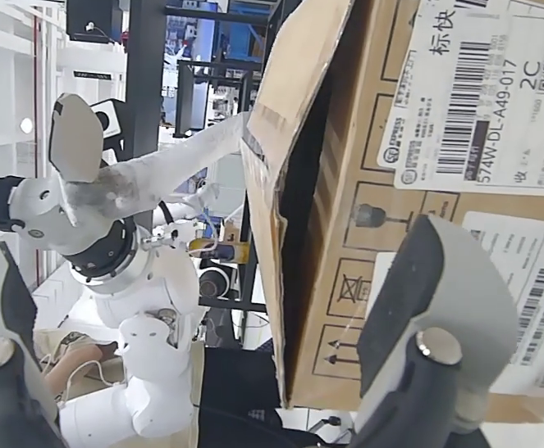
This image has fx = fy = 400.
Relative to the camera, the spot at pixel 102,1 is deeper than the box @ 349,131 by 124.1 inches.
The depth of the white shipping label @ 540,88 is 7.0 inches.
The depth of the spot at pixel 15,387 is 2.8 inches.
